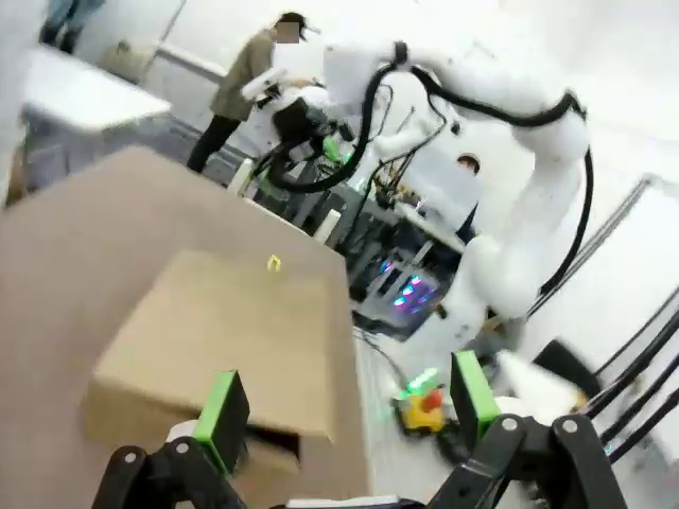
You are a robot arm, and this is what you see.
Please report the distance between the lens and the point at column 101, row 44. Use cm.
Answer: I'd say 307.6 cm.
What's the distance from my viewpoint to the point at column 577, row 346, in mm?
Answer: Close to 2205 mm.
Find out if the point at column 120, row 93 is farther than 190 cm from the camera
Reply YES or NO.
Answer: NO
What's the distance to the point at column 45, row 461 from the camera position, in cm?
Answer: 21.1 cm or so.
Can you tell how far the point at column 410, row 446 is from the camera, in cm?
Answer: Around 72.5 cm.
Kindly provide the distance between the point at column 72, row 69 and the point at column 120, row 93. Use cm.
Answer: Around 23.9 cm.
